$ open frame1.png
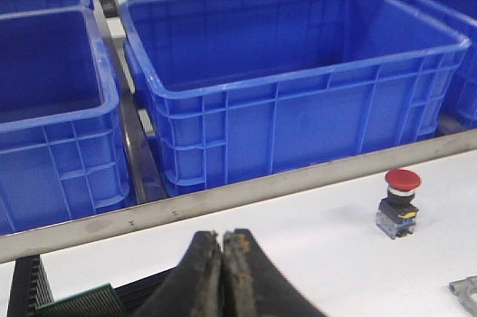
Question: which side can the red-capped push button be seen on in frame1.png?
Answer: Right.

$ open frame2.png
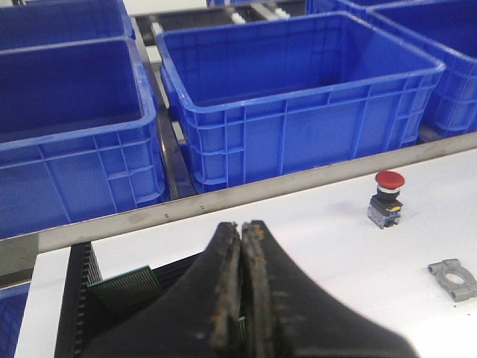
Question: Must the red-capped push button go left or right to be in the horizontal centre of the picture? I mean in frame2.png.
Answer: Left.

